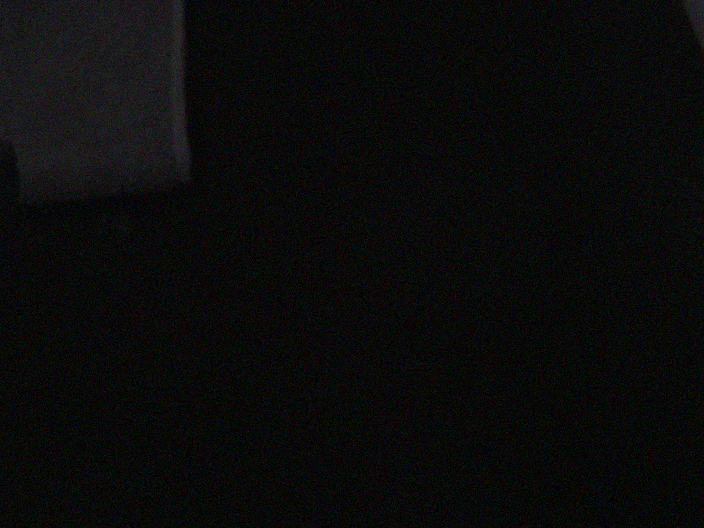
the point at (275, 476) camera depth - 12.6 inches
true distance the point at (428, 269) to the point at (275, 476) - 4.4 inches
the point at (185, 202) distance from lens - 15.4 inches
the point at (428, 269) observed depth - 15.0 inches
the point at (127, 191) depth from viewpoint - 15.3 inches
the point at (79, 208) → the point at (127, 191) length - 0.9 inches
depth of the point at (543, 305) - 14.8 inches
